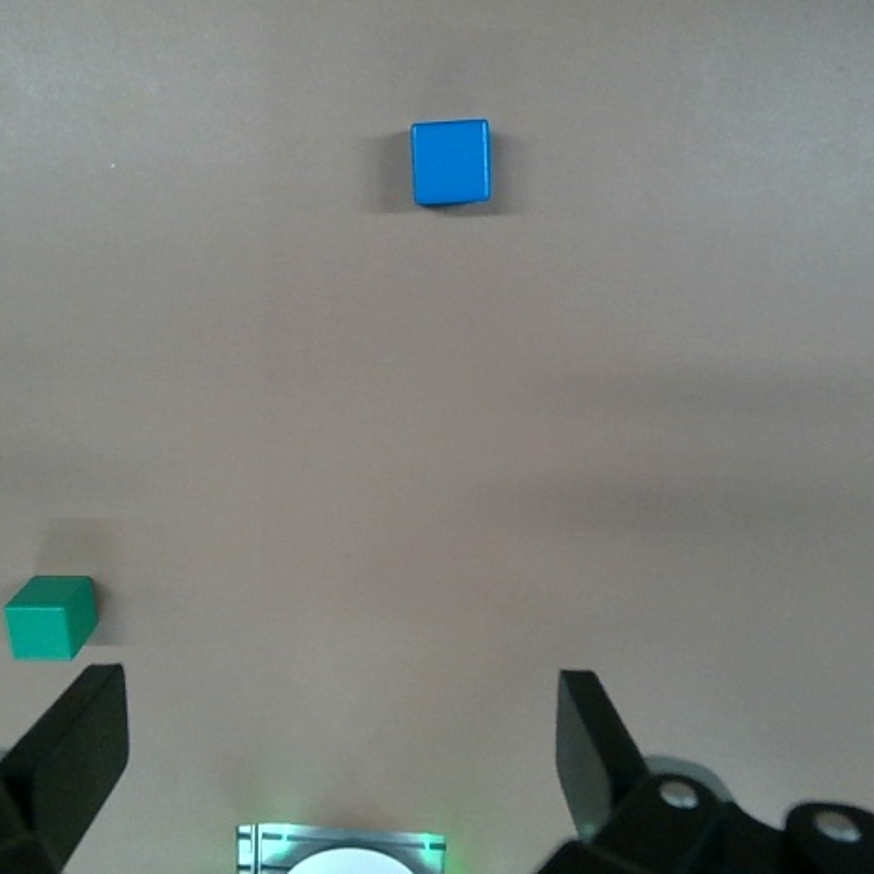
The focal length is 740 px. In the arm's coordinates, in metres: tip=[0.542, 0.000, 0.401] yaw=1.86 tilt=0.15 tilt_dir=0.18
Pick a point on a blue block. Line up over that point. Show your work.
Blue block: pixel (451, 151)
Spot straight below the gripper: (386, 359)
Gap right in the picture ≈ 0.045 m
Gap up in the picture ≈ 0.143 m
Picture right, in the arm's axes = (cos(yaw), sin(yaw)) = (cos(1.86), sin(1.86)) = (-0.285, 0.958)
Picture up, in the arm's axes = (-sin(yaw), cos(yaw)) = (-0.958, -0.285)
Move = gap right · picture right + gap up · picture up = 0.045 · (-0.285, 0.958) + 0.143 · (-0.958, -0.285) = (-0.150, 0.002) m
Goal = tip + move = (0.542, 0.000) + (-0.150, 0.002) = (0.392, 0.002) m
Length of the move = √((-0.150)² + 0.002²) = 0.150 m
Lined up to begin with (within 0.02 m)? 0.150 ≥ 0.02, so no
